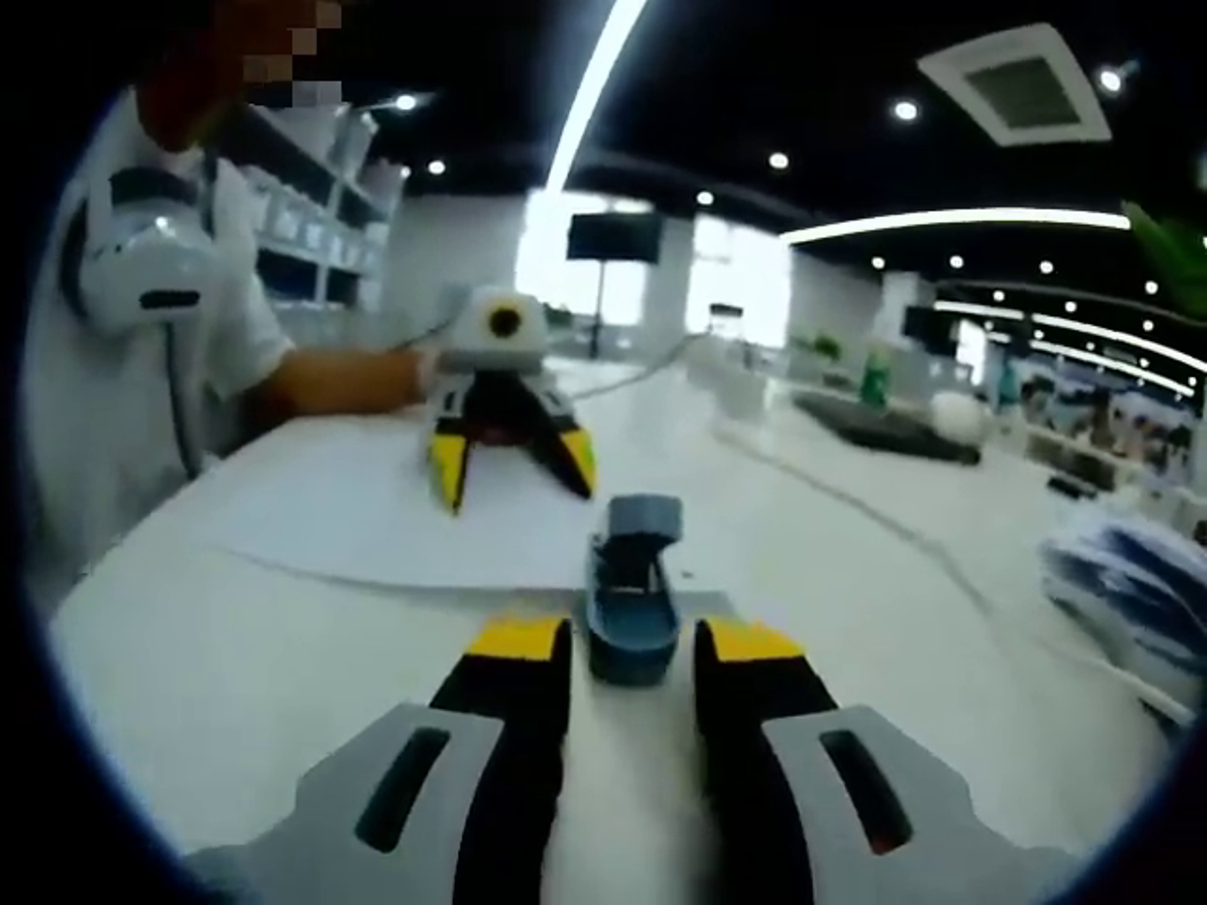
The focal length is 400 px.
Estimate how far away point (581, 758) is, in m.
0.079
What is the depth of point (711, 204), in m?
4.319
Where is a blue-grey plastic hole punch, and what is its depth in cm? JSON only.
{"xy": [630, 602], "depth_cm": 12.1}
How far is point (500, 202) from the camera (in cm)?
377.3
